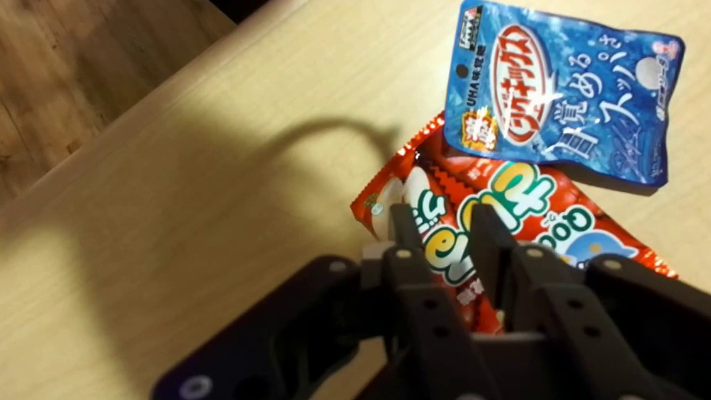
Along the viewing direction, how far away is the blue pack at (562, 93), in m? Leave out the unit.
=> 0.237
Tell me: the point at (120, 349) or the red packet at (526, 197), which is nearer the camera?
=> red packet at (526, 197)
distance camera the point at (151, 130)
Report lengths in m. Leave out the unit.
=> 0.318
